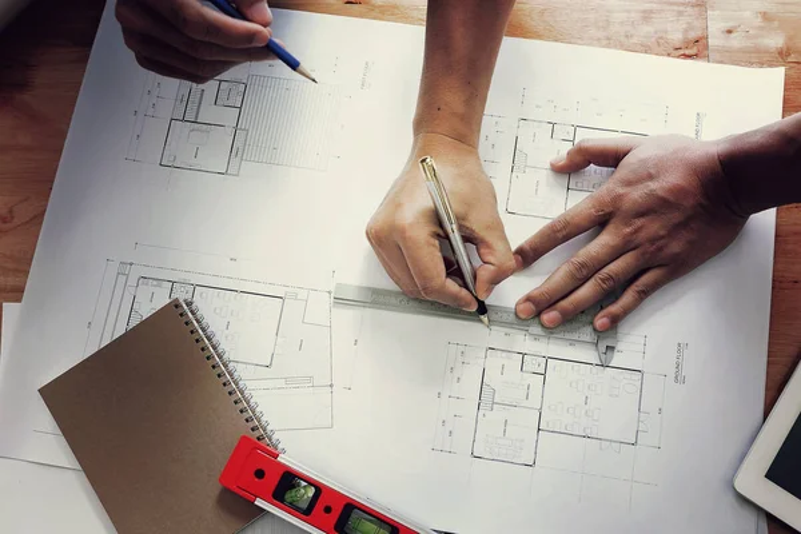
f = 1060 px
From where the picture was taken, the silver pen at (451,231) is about 778 millimeters away.
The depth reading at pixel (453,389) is 807 millimeters.
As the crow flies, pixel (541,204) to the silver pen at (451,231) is 99 millimeters.
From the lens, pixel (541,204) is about 840 millimeters away.
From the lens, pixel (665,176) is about 816 millimeters away.
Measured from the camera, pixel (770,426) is 783 millimeters away.
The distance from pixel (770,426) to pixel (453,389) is 236 millimeters.
